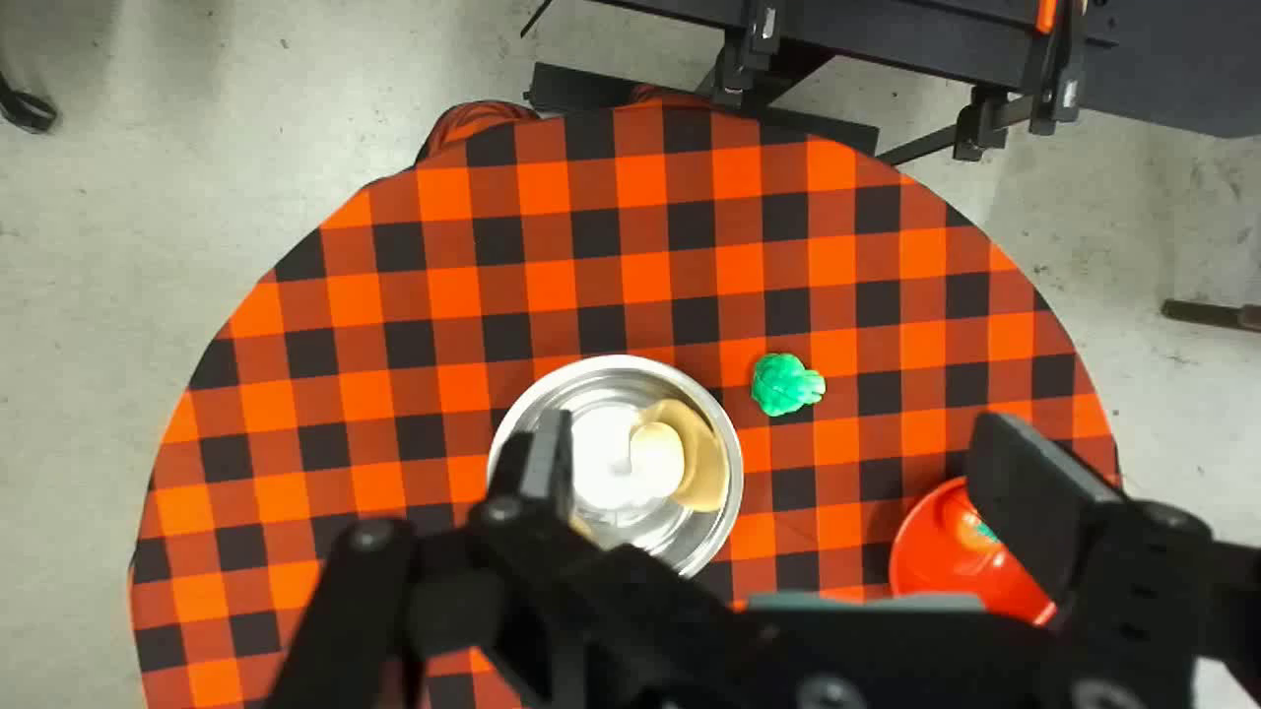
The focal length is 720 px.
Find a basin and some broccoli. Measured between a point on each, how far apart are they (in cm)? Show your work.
Basin: at (552, 382), depth ≈ 56.8 cm
Broccoli: at (785, 384), depth ≈ 61.8 cm
Gap in the image plane ≈ 19.4 cm
Depth gap = 61.8 - 56.8 = 5.0 cm
Distance = sqrt(gap in the image plane^2 + depth gap^2) = sqrt(19.4^2 + 5.0^2) = 20.0 cm
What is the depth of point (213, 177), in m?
1.275
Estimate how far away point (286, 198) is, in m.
1.287
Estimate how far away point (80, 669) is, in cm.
138.7
